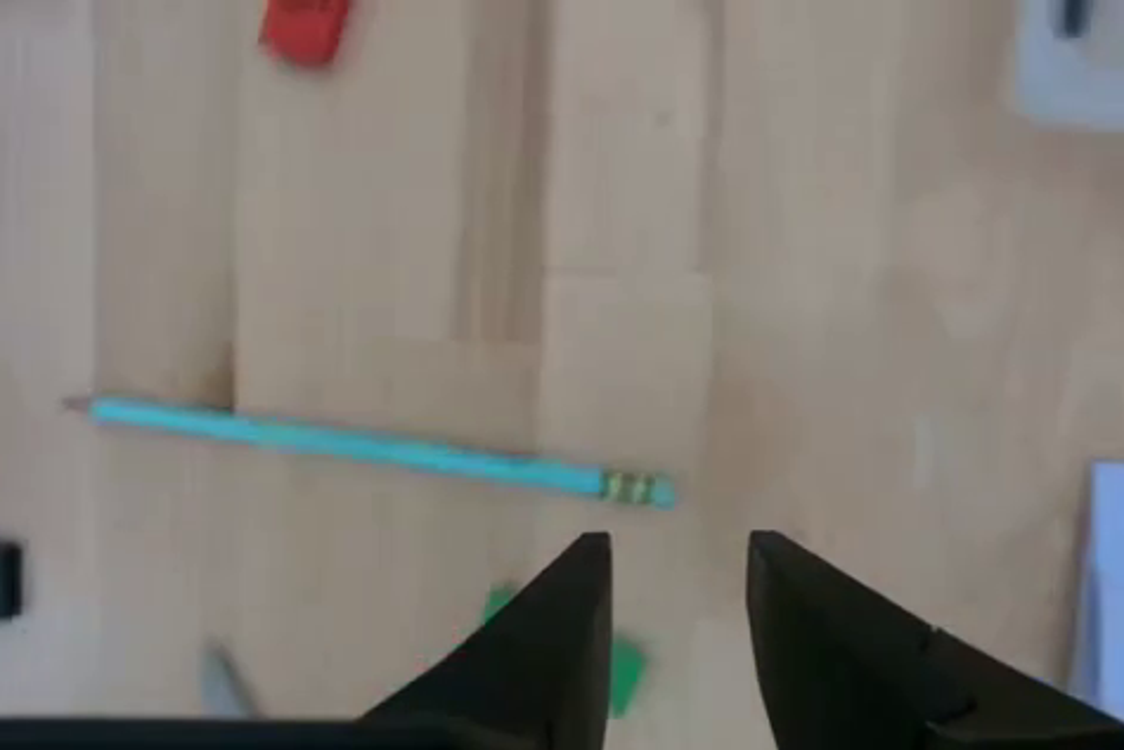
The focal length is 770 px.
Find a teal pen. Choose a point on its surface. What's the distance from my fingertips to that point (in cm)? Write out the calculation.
Where the fingertips would meet: at (675, 557), depth: about 10.9 cm
Teal pen: at (637, 488), depth: about 22.0 cm
Forward = object depth - fingertip depth = 22.0 - 10.9 = 11.1 cm
Right of the fingertips: about 0.0 cm
Down from the fingertips: about -0.1 cm
Distance = sqrt(forward^2 + right^2 + down^2) = sqrt(11.1^2 + 0.0^2 + (-0.1)^2) = 11.1 cm
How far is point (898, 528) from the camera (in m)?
0.216
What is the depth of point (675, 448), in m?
0.221
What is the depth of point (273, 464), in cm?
23.3
